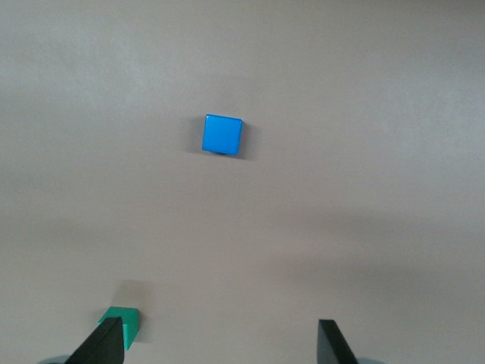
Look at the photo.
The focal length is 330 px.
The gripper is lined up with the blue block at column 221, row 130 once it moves 1.9 cm to the left and 13.0 cm up.
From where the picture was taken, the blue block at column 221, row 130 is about 45.4 cm away.
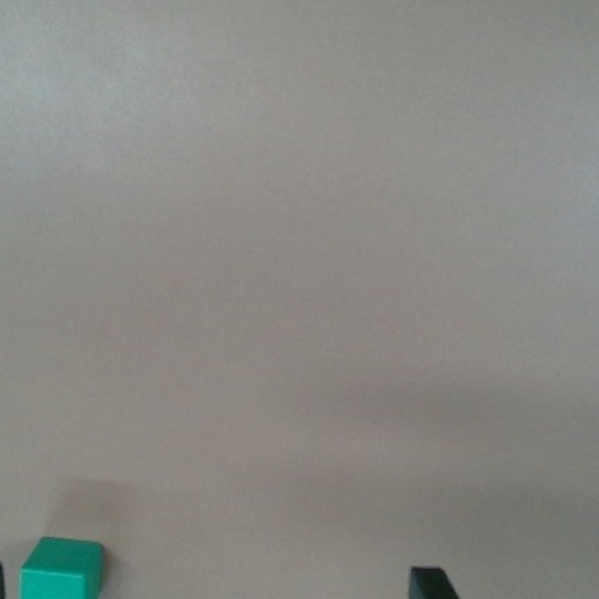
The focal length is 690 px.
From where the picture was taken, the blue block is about 50.8 cm away.
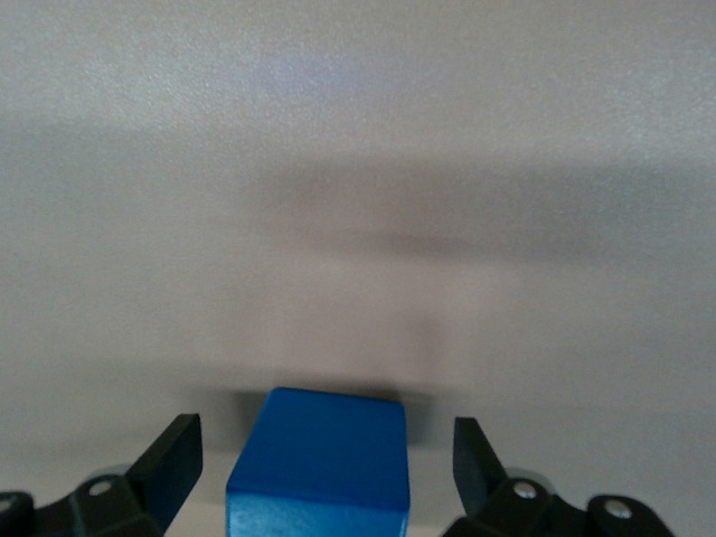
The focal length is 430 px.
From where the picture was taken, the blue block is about 12.5 cm away.
